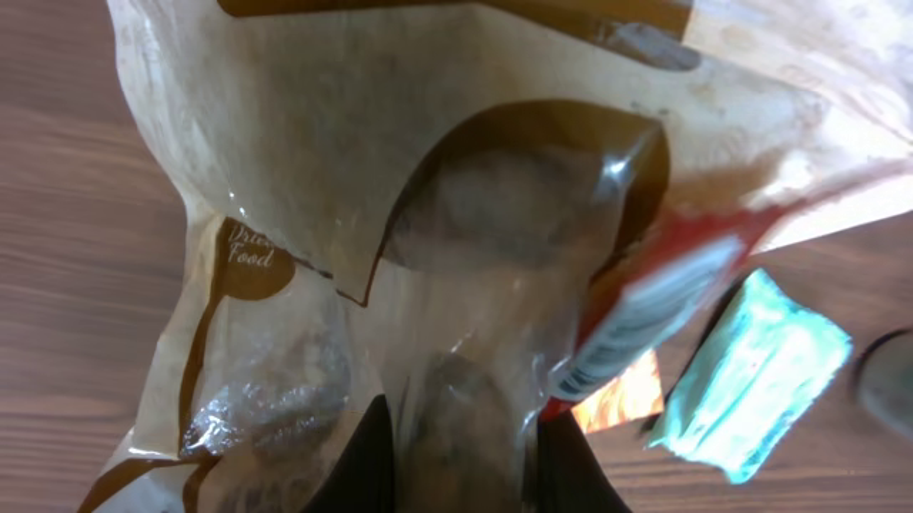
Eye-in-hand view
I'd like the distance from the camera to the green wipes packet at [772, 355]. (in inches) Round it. The depth is 11 in.
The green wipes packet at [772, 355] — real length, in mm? Somewhere around 115 mm.
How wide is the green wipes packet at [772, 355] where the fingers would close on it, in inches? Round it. Somewhere near 3 in.
